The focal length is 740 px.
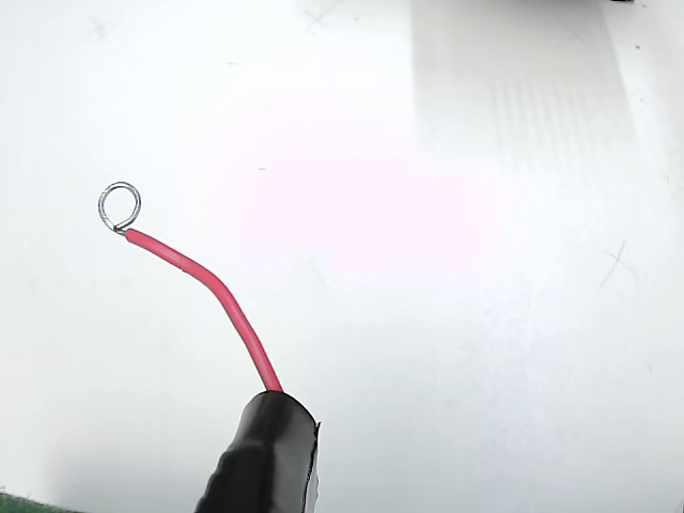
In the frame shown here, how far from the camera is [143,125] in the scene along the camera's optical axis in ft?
0.922

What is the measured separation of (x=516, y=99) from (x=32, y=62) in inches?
8.53

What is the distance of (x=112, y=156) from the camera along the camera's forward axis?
0.275 m

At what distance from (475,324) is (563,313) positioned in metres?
0.032

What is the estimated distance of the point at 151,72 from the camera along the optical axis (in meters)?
0.293

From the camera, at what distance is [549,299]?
9.82 inches

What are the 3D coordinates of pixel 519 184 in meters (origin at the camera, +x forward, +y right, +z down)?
(0.269, 0.059, -0.028)

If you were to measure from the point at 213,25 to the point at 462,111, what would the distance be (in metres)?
0.117

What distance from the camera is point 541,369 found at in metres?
0.239

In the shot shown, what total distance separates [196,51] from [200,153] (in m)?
0.055

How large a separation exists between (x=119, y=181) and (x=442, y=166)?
123mm

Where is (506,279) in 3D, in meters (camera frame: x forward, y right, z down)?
(0.253, 0.050, 0.007)

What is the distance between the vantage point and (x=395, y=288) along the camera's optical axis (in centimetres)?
25.2

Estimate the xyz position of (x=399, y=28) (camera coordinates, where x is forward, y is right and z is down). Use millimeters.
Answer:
(303, 16, -99)

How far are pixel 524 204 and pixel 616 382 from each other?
0.243ft

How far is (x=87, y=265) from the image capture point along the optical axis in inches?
10.02

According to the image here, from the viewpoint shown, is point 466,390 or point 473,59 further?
point 473,59

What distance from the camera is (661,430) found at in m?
0.228

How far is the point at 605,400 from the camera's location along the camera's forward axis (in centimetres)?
23.3
